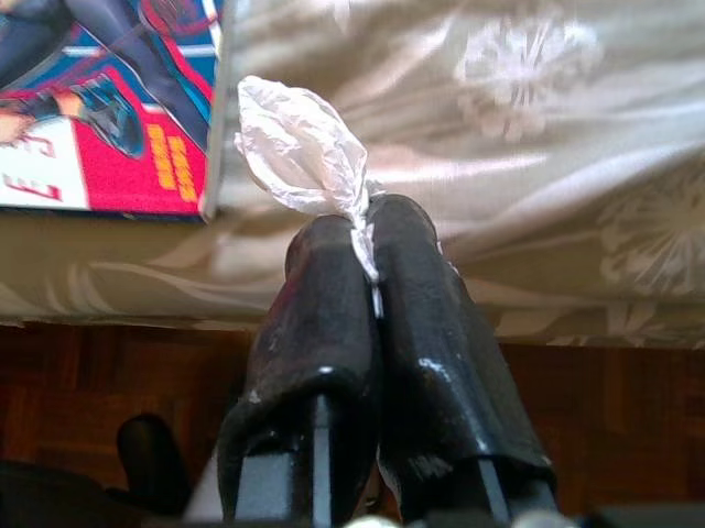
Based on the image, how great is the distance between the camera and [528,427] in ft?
0.220

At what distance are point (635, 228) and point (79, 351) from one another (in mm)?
733

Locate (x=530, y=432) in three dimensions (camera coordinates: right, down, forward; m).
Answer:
(0.027, 0.027, 0.067)

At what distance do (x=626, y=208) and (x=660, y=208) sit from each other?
0.016 m

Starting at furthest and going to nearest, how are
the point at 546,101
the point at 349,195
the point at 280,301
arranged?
the point at 546,101 → the point at 349,195 → the point at 280,301

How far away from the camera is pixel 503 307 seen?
0.244 metres

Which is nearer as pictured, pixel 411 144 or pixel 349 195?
pixel 349 195

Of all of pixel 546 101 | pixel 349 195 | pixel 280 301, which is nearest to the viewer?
pixel 280 301

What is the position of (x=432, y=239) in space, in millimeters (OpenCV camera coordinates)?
(15, -3, 80)

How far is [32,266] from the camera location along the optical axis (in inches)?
8.61

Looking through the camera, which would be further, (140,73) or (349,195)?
(140,73)

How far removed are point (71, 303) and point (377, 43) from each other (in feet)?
0.669

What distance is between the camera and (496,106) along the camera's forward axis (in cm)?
19.3

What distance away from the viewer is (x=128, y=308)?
0.775 ft

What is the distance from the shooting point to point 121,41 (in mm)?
194

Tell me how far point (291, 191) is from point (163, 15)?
0.494ft

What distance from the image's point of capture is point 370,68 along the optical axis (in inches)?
7.71

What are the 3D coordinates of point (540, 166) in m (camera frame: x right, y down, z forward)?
(0.082, -0.040, 0.191)

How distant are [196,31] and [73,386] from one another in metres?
0.656

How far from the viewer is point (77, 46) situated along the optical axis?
195 millimetres

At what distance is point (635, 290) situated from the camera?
228mm

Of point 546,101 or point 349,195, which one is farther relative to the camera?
point 546,101

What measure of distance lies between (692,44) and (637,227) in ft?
0.259
